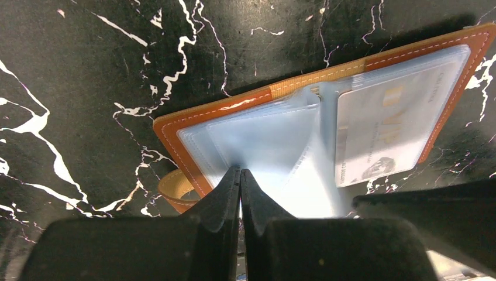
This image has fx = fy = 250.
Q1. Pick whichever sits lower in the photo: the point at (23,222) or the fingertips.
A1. the point at (23,222)

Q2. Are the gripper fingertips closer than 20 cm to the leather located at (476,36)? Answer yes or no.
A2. yes

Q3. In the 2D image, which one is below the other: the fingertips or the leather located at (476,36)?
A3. the fingertips

